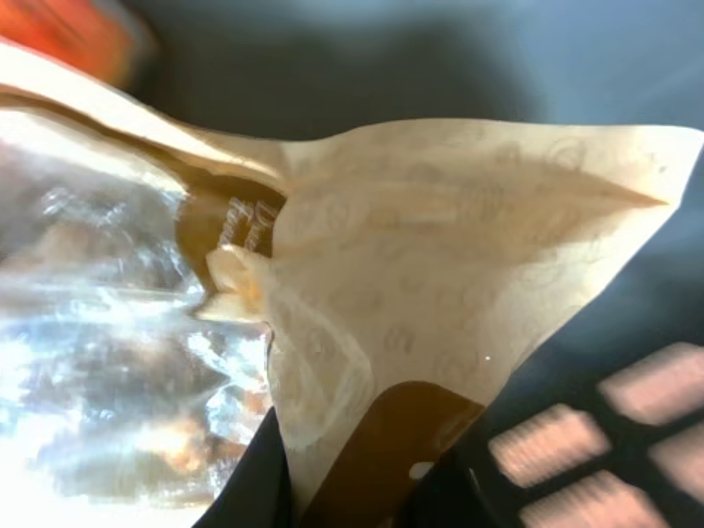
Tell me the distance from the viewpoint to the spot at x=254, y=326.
The camera is 13.3 cm from the spot at x=254, y=326.
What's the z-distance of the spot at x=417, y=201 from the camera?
Somewhere near 10.8 cm.
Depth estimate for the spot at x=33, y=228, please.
It's about 13.0 cm away.
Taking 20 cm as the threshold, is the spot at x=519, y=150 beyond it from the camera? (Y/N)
N.
